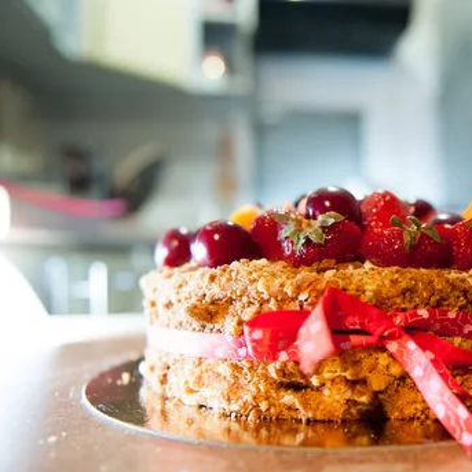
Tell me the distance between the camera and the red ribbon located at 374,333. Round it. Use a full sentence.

In camera coordinates, the red ribbon located at 374,333 has a depth of 0.33m.

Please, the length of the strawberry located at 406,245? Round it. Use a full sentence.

Based on the photo, the length of the strawberry located at 406,245 is estimated at 0.04m.

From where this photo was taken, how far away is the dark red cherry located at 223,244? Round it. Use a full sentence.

Looking through the camera, the dark red cherry located at 223,244 is about 0.38m away.

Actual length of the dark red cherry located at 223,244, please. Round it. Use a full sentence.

Measured along its longest side, the dark red cherry located at 223,244 is about 0.03m.

